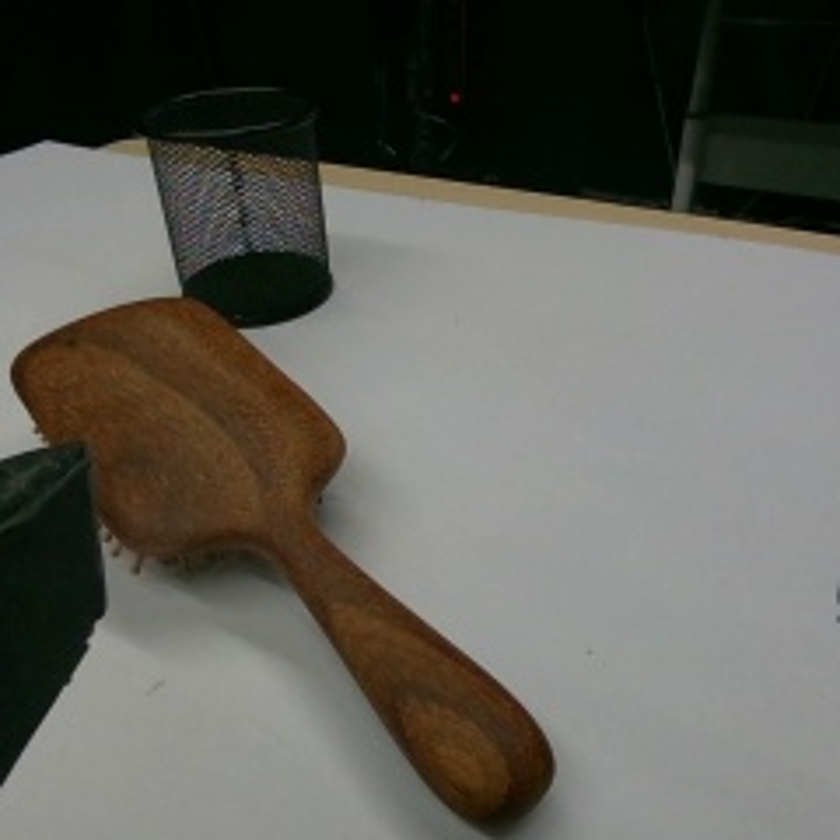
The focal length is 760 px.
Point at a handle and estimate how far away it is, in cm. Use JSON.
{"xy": [467, 733], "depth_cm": 17.3}
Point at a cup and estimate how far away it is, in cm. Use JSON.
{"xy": [229, 152], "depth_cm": 33.7}
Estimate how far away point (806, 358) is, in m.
0.336
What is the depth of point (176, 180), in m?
0.351
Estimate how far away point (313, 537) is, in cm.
21.9
